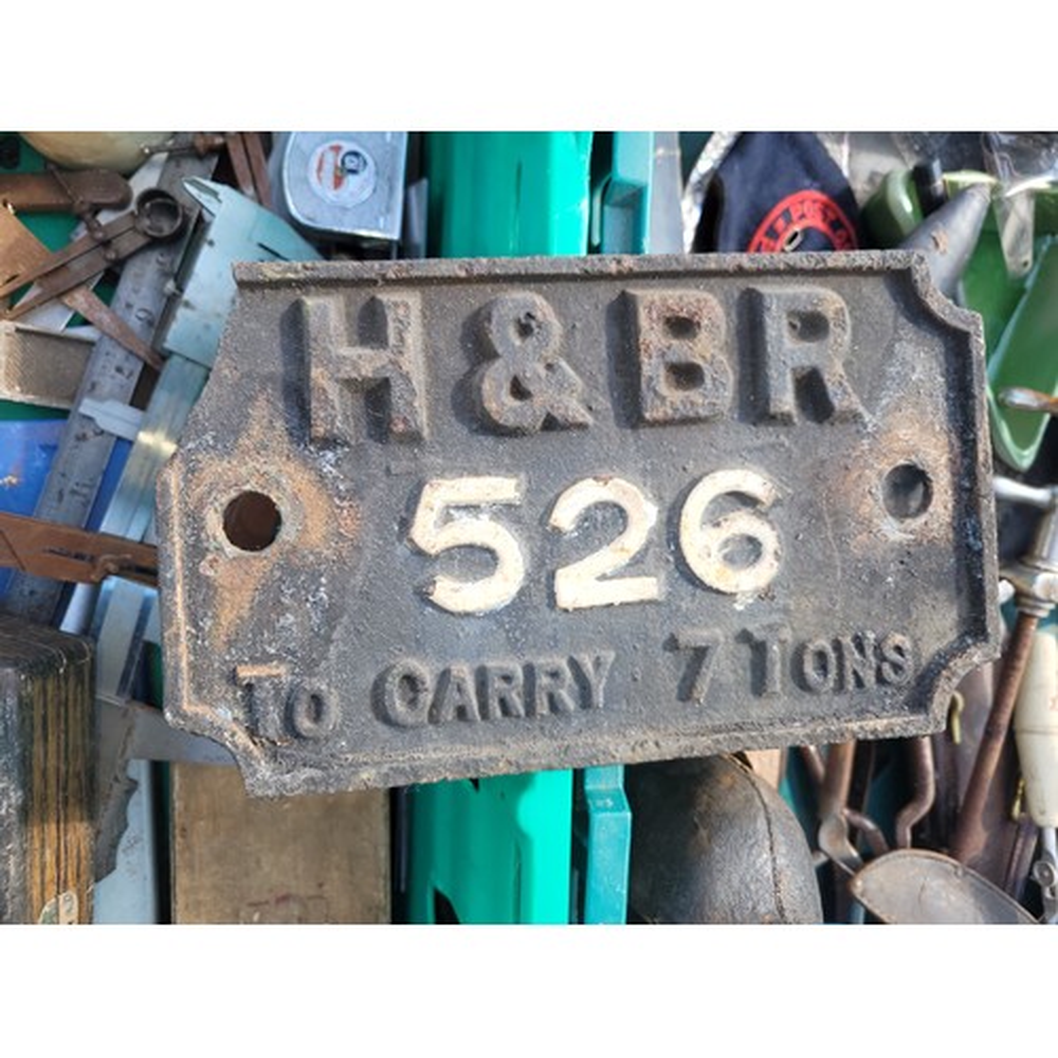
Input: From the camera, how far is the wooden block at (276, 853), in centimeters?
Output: The camera is separated from the wooden block at (276, 853) by 57.7 centimeters.
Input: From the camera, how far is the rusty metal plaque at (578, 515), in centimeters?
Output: The camera is separated from the rusty metal plaque at (578, 515) by 43.0 centimeters.
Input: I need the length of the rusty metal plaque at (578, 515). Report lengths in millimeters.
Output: Taking its longest dimension, the rusty metal plaque at (578, 515) measures about 253 millimeters.
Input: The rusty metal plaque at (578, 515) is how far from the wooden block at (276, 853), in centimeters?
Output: Between the wooden block at (276, 853) and the rusty metal plaque at (578, 515), the distance is 23.4 centimeters.
